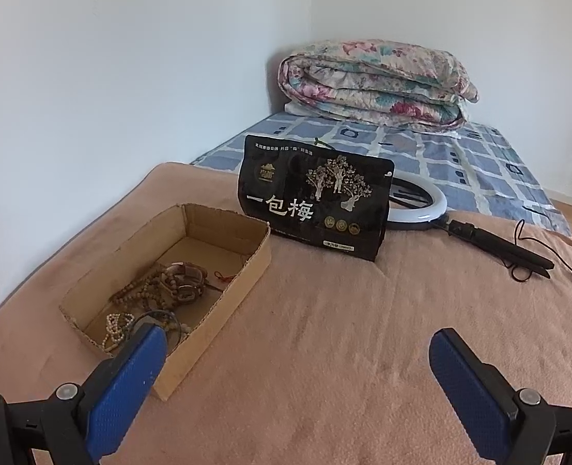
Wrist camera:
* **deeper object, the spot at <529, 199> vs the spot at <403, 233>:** spot at <529, 199>
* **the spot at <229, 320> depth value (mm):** 371
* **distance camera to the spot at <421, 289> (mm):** 408
